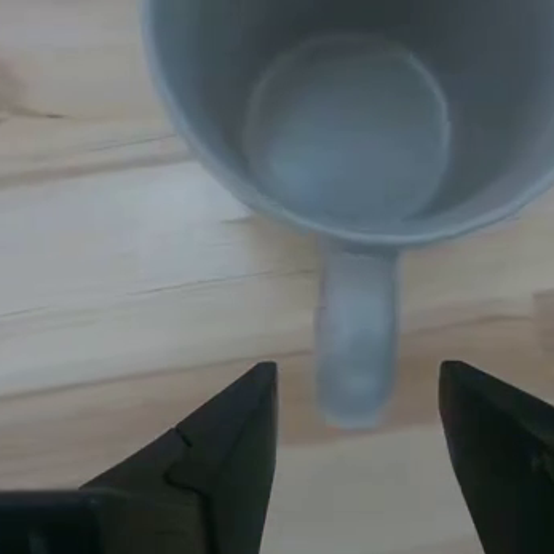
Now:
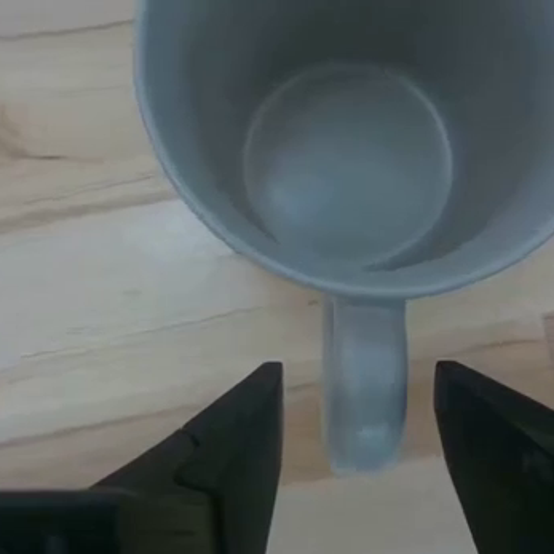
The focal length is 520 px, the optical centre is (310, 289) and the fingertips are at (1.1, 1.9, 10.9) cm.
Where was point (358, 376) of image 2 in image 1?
[348, 325]
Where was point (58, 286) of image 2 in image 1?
[58, 244]
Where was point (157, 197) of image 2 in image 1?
[161, 159]
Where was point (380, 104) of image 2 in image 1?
[384, 76]
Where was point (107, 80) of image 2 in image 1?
[116, 40]
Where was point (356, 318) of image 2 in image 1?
[350, 266]
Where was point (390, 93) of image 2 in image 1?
[391, 65]
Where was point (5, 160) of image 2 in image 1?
[10, 116]
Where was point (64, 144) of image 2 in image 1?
[70, 103]
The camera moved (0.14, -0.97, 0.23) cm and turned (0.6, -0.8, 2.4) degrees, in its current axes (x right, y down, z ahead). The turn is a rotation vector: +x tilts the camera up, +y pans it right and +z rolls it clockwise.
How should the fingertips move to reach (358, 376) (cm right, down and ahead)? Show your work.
Same point in image 1: (348, 325)
Lens distortion: small
Without the rotation = (348, 325) rotated by (-0.6, 0.8, -2.4) degrees = (357, 329)
Shift in y = 329 - 376 = -47 px
Pixels from centre = 329 - 289 = 40 px
Depth = (focal length · move down - pixels from centre · move ahead) / shift = (520 · (-0.97) - 40 · 0.23) / (-47) = (-504.4 - 9.2) / (-47) = -513.6 / (-47) = 10.9 cm
Right of the camera = (x - centre x) · depth / focal length = (358 - 310) · 10.9 / 520 = 1.0 cm
Down from the camera = (y - centre y) · depth / focal length = (376 - 289) · 10.9 / 520 = 1.8 cm
Offset = (right, down, depth) - fingertips = (1.0, 1.8, 10.9) - (1.1, 1.9, 10.9) = (-0.1, -0.1, 0.0) cm
Between the fingers? yes
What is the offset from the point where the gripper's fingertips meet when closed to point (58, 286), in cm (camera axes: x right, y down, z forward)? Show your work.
Same point in image 1: (58, 244)
Lens distortion: small
Without the rotation = (58, 244) rotated by (-0.6, 0.8, -2.4) degrees = (66, 260)
Shift in y = 260 - 286 = -26 px
Pixels from centre = 260 - 289 = -29 px
Depth = (focal length · move down - pixels from centre · move ahead) / shift = (520 · (-0.97) - (-29) · 0.23) / (-26) = (-504.4 - (-6.67)) / (-26) = -497.73 / (-26) = 19.1 cm
Right of the camera = (x - centre x) · depth / focal length = (58 - 310) · 19.1 / 520 = -9.3 cm
Down from the camera = (y - centre y) · depth / focal length = (286 - 289) · 19.1 / 520 = -0.1 cm
Offset = (right, down, depth) - fingertips = (-9.3, -0.1, 19.1) - (1.1, 1.9, 10.9) = (-10.4, -2.0, 8.2) cm
Between the fingers? no
